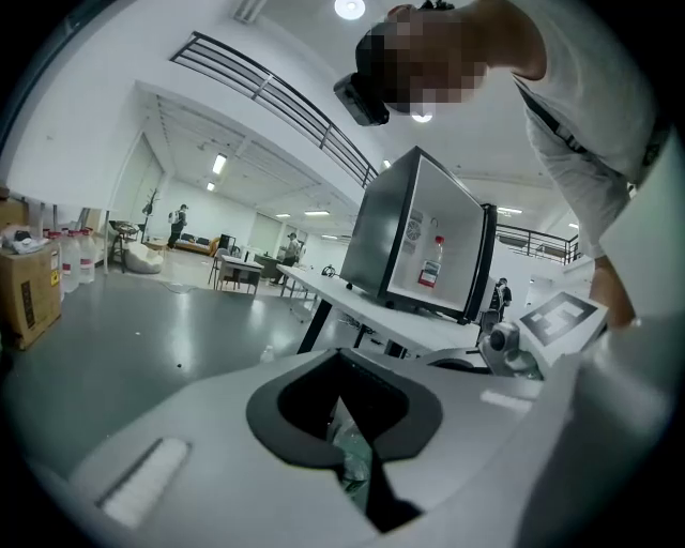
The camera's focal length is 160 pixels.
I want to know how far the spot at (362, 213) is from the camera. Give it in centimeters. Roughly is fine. 68 centimeters.
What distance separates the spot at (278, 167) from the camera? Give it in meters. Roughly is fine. 2.96 meters.
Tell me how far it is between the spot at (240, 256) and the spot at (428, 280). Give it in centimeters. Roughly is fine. 643 centimeters.
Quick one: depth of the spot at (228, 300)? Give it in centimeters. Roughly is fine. 195 centimeters.
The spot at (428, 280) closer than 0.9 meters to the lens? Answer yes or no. Yes.
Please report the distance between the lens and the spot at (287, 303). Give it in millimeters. 2565 millimeters.
